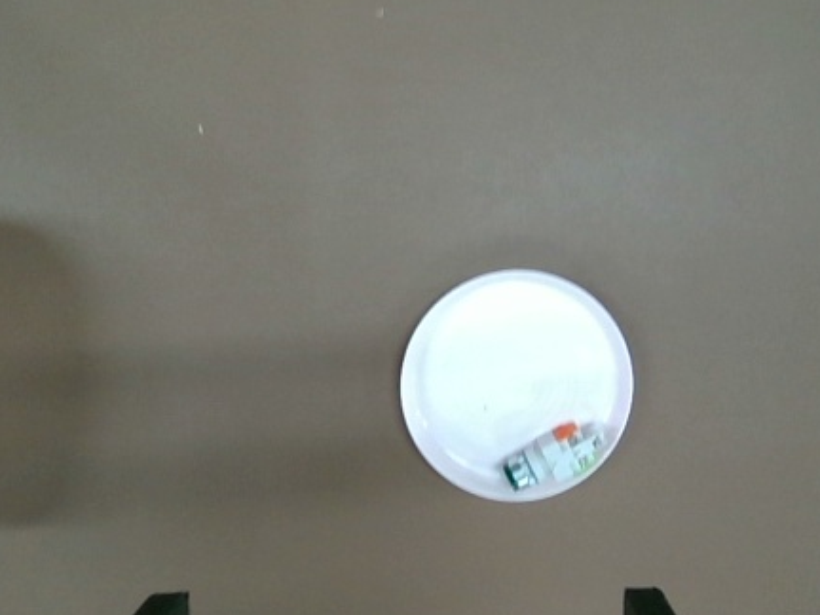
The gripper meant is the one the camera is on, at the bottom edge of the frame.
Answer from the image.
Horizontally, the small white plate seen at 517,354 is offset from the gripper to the right.
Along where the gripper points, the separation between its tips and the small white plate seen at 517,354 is 17.0 inches.
